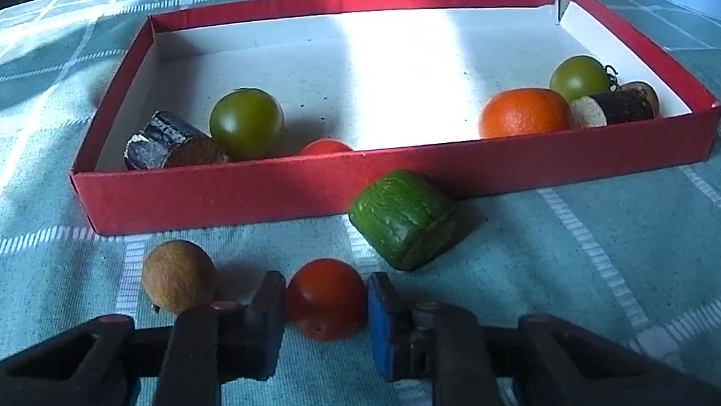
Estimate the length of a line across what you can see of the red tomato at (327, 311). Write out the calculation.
True span: about 2.5 cm
Endpoints: (327, 258), (327, 342)
Span in pixels = 342 - 258 = 84 px
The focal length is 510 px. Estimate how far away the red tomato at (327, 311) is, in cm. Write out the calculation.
Depth = focal length * true span / span in pixels = 510 * 2.5 / 84 = 15.2 cm
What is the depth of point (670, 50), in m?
0.329
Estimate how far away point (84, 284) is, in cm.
17.7
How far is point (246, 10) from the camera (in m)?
0.335
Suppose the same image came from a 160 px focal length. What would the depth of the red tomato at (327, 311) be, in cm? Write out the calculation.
Depth = focal length * true span / span in pixels = 160 * 2.5 / 84 = 4.8 cm
